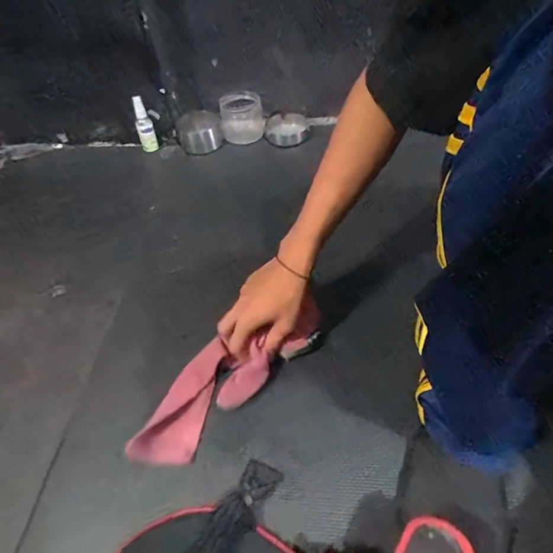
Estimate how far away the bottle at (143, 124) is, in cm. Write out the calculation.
Edge pixels: (135, 95), (152, 152)
Actual size ≈ 13.0 cm
Size in the image = √((152 - 135)² + (152 - 95)²) = 59 px
Focal length ≈ 380 px
Distance from the camera = focal length · actual size / size in the image = 380 · 13.0 / 59 = 83.7 cm
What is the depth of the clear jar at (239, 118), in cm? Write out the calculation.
Edge pixels: (242, 91), (242, 145)
Actual size ≈ 12.3 cm
Size in the image = 145 - 91 = 54 px
Distance from the camera = focal length · actual size / size in the image = 380 · 12.3 / 54 = 86.6 cm
